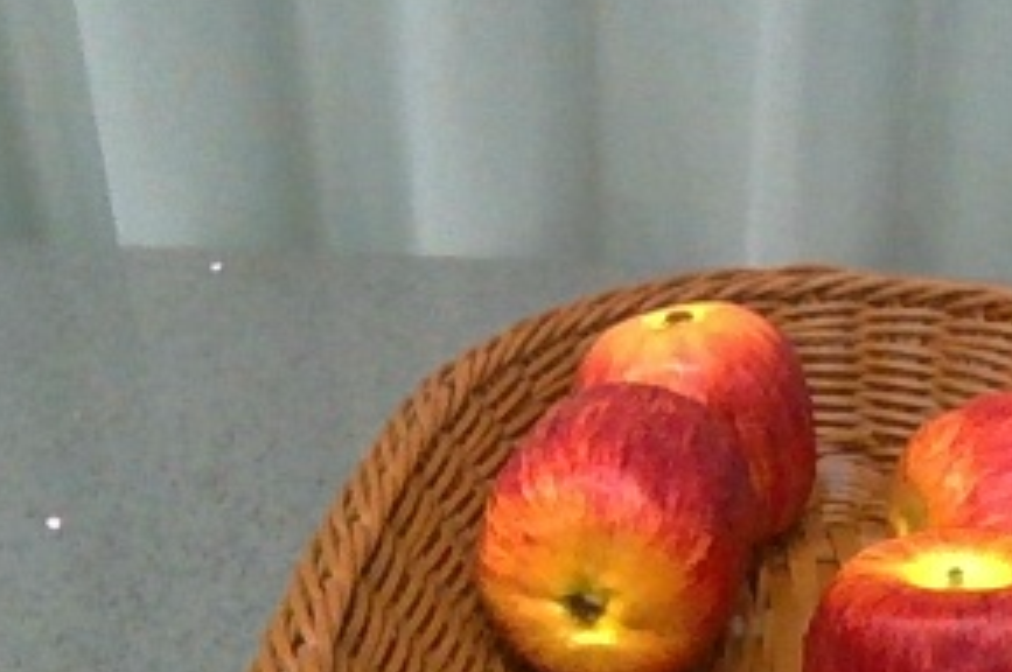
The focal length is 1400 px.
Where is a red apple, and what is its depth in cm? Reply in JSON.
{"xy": [712, 351], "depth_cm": 37.7}
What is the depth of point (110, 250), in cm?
67.9
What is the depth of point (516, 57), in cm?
64.3
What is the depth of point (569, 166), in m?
0.678
